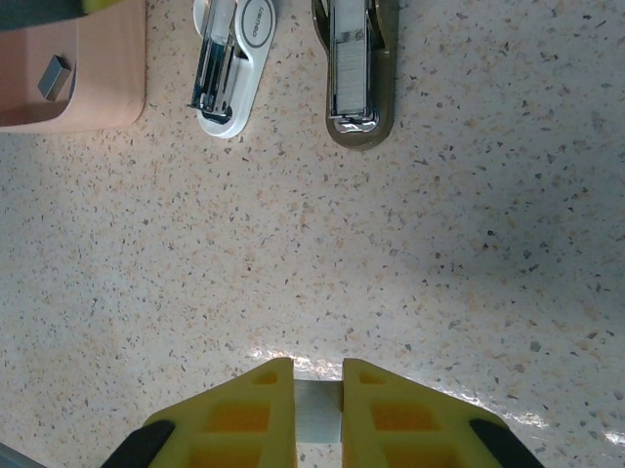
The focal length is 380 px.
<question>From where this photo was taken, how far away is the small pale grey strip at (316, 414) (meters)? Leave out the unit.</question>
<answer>0.087</answer>
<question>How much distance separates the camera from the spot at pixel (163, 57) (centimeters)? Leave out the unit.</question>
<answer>21.0</answer>
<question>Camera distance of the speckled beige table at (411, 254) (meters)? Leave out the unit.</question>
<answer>0.156</answer>
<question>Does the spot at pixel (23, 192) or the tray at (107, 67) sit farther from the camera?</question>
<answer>spot at pixel (23, 192)</answer>
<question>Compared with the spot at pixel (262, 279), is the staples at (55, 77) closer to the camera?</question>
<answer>No</answer>
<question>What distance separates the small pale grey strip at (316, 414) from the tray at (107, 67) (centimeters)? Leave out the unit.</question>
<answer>19.1</answer>
